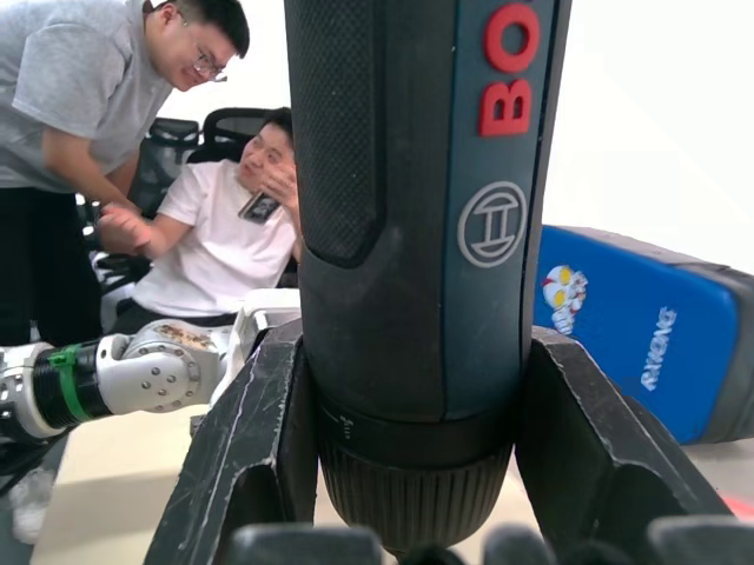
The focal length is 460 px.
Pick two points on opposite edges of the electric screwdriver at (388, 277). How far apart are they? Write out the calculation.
Physical size ≈ 3.4 cm
Endpoints: (299, 277), (533, 277)
Apparent size = 533 − 299 = 234 px
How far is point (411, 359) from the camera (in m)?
0.06
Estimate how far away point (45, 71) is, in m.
0.88
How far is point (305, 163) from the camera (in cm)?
6.3
